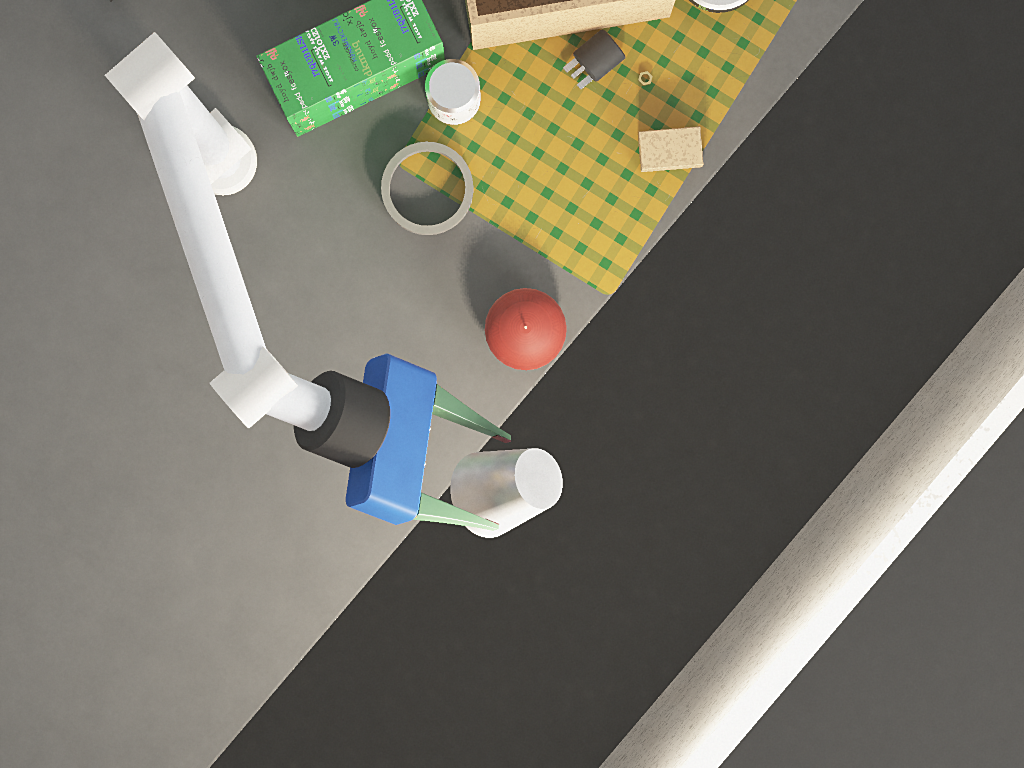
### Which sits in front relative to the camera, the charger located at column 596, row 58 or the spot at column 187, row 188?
the spot at column 187, row 188

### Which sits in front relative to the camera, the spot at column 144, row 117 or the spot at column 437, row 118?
the spot at column 144, row 117

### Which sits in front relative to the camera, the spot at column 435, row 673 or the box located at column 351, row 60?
the box located at column 351, row 60

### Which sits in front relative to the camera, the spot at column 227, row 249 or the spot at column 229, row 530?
the spot at column 227, row 249

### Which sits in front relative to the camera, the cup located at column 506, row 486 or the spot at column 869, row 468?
the cup located at column 506, row 486

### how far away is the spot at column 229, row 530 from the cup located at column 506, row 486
1.6 feet

